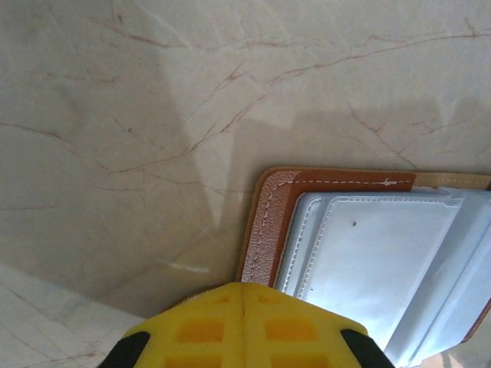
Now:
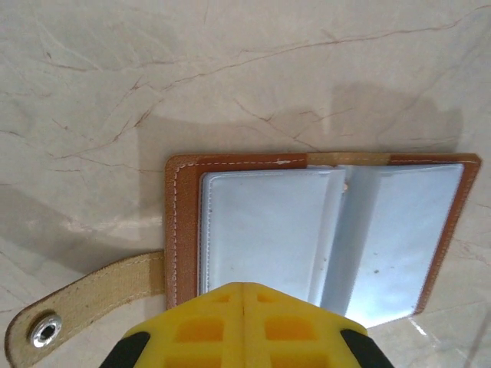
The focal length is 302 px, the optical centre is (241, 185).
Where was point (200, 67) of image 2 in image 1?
[318, 55]
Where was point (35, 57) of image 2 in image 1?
[99, 19]
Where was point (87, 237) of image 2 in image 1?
[137, 274]
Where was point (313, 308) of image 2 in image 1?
on the gripper
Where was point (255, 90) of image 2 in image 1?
[372, 91]
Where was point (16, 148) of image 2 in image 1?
[55, 157]
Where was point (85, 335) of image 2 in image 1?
out of view
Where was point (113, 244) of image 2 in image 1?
[169, 281]
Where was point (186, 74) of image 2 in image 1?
[299, 64]
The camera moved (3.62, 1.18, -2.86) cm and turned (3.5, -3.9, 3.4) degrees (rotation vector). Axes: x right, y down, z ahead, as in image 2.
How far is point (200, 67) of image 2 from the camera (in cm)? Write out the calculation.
Same point in image 1: (318, 55)
Lens distortion: small
Corrected for the turn = (318, 55) rotated by (-3.5, 3.9, -3.4) degrees = (331, 69)
Shift in x = 331 - 200 = 131 px
Pixels from centre = 331 - 241 = 90 px
Depth = (focal length × move right - pixels from centre × move ahead) / shift = (302 × 3.62 - 90 × (-2.86)) / 131 = (1093.24 - (-257.4)) / 131 = 1350.64 / 131 = 10.3 cm
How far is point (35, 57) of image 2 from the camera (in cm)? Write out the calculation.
Same point in image 1: (99, 19)
Lens distortion: small
Corrected for the turn = (99, 19) rotated by (-3.5, 3.9, -3.4) degrees = (119, 54)
Shift in x = 119 - 35 = 84 px
Pixels from centre = 119 - 241 = -122 px
Depth = (focal length × move right - pixels from centre × move ahead) / shift = (302 × 3.62 - (-122) × (-2.86)) / 84 = (1093.24 - 348.92) / 84 = 744.32 / 84 = 8.9 cm
